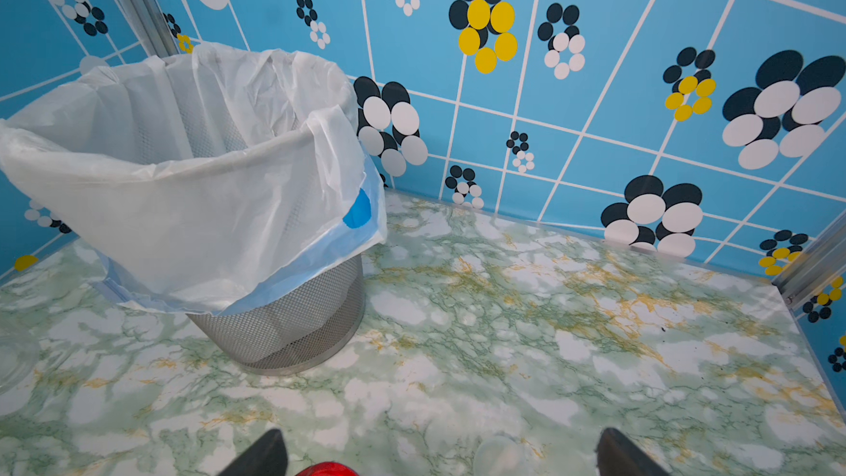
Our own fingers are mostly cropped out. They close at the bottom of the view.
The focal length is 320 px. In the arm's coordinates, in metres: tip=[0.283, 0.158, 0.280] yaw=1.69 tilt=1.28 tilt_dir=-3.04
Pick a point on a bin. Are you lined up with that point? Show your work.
Bin: pixel (293, 325)
Where the gripper would land if lowered straight down: below the image
Error right in the image ≈ -0.142 m
Error up in the image ≈ 0.170 m
Image right, in the arm's axes = (cos(yaw), sin(yaw)) = (cos(1.69), sin(1.69)) = (-0.119, 0.993)
Image up, in the arm's axes = (-sin(yaw), cos(yaw)) = (-0.993, -0.119)
Move = error right × image right + error up × image up = -0.142 × (-0.119, 0.993) + 0.170 × (-0.993, -0.119) = (-0.152, -0.161) m
Target = tip + move = (0.283, 0.158) + (-0.152, -0.161) = (0.131, -0.003) m
Length of the move = √((-0.152)² + (-0.161)²) = 0.221 m
Lined up (within 0.02 m)? 0.221 ≥ 0.02, so no
